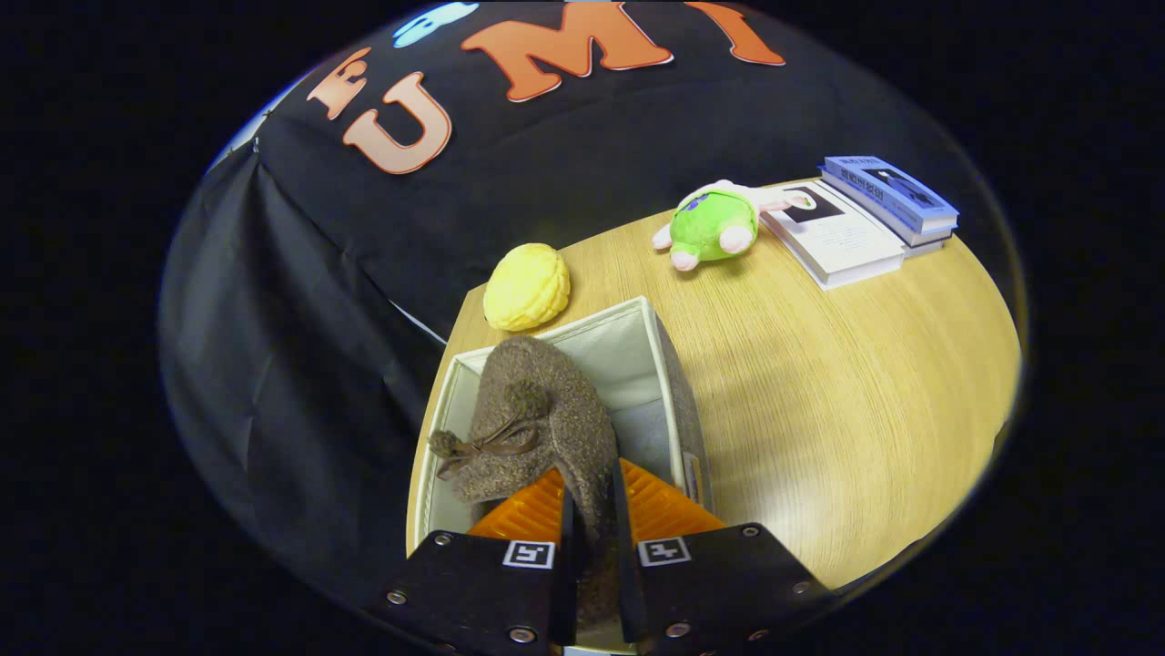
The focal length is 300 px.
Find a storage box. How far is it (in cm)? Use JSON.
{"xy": [616, 343], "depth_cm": 22.1}
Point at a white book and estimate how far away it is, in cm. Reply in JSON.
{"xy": [839, 262], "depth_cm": 26.7}
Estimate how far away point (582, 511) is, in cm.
10.1
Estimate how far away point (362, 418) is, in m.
0.585
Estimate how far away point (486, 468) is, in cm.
13.2
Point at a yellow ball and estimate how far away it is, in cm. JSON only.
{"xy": [528, 288], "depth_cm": 42.6}
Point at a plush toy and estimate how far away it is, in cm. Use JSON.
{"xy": [710, 230], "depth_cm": 32.9}
